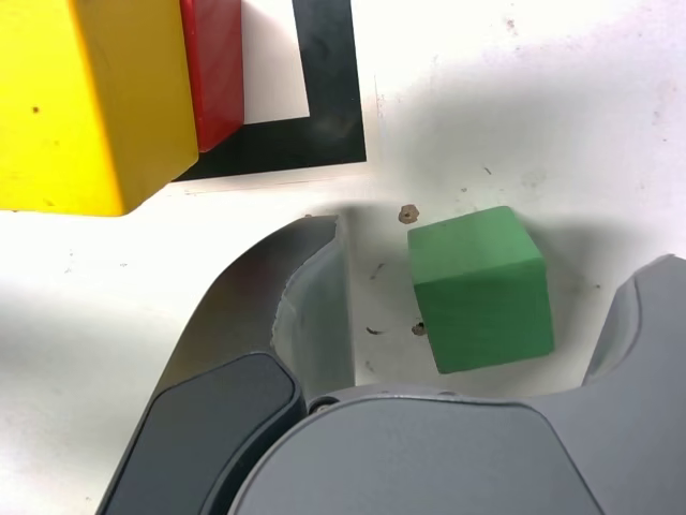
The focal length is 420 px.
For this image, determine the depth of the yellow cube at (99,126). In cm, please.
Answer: 7.4 cm
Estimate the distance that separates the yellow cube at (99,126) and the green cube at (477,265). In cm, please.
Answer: 10.6 cm
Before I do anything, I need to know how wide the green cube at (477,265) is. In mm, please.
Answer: 39 mm
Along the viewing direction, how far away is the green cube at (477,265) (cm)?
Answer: 13.0 cm
